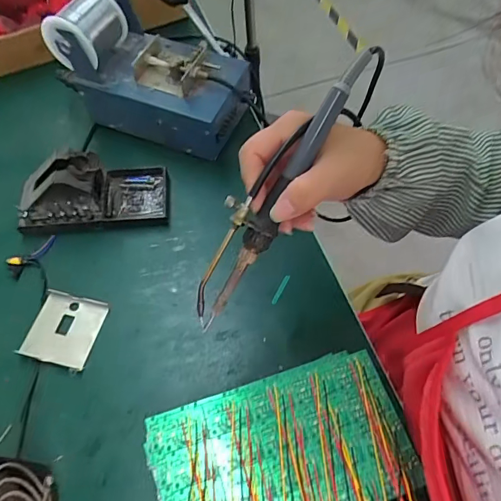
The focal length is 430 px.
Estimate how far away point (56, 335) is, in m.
0.41
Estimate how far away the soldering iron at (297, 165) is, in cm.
28.9
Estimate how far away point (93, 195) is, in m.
0.43
